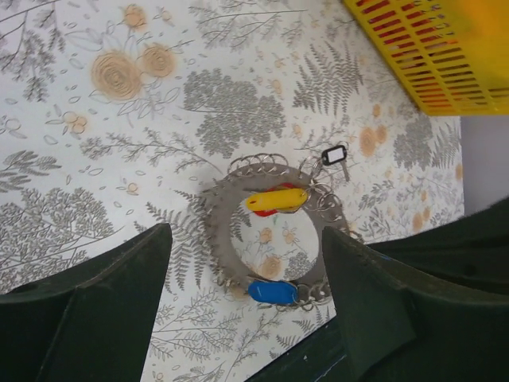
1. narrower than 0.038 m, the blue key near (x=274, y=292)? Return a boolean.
true
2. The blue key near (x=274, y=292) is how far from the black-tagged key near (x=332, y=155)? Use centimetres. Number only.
22
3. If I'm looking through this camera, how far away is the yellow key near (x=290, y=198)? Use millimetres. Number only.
246
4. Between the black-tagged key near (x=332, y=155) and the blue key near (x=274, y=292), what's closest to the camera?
blue key
